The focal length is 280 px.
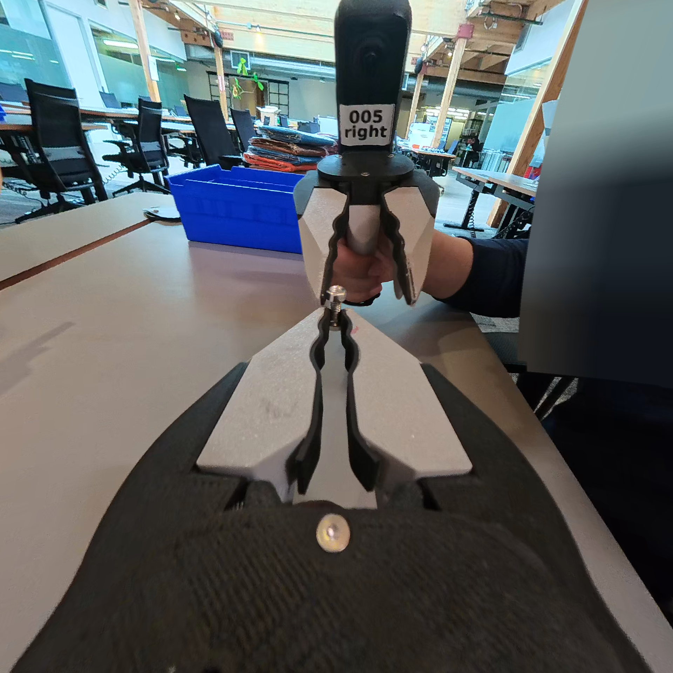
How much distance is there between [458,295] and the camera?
1.173 ft

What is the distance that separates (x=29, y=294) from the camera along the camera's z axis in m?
0.326

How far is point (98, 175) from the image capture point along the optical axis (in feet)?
8.458

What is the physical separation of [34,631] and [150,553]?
0.500 feet

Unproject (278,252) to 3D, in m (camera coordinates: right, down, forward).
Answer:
(-0.105, -0.152, 0.510)

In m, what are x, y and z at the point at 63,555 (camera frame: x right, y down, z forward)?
(-0.140, 0.112, 0.145)

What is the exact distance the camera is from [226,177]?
0.617 m

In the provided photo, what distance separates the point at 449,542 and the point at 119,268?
49.8 cm

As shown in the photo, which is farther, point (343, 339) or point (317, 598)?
point (343, 339)

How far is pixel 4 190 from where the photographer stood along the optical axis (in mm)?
3129

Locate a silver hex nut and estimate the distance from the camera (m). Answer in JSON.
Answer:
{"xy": [335, 292], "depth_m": 0.139}

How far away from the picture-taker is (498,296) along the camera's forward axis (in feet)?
1.166

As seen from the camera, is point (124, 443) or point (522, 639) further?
point (124, 443)

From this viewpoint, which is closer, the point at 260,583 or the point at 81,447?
the point at 260,583

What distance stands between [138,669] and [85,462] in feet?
0.668

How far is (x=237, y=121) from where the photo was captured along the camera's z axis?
2.377m

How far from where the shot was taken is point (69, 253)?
0.426m

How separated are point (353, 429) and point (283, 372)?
0.031 m
